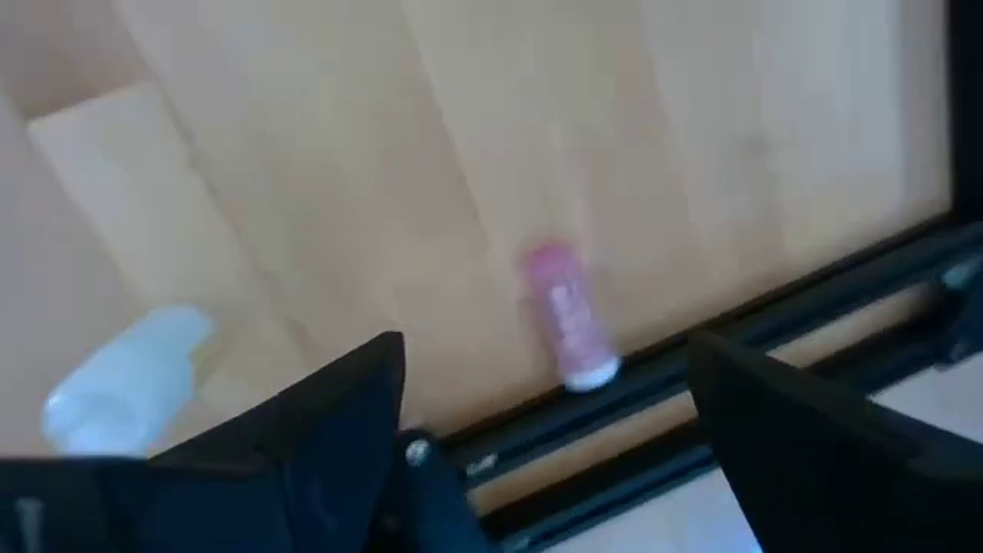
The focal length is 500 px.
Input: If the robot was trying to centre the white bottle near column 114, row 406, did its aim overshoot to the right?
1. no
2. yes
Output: 2
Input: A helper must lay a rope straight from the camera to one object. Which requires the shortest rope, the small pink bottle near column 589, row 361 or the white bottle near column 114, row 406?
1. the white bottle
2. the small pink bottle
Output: 1
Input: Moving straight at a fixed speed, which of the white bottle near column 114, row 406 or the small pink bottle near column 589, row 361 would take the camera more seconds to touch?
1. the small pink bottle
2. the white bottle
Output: 1
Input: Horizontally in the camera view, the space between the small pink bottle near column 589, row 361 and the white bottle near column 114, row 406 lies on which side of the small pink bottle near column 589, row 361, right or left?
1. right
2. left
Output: 2
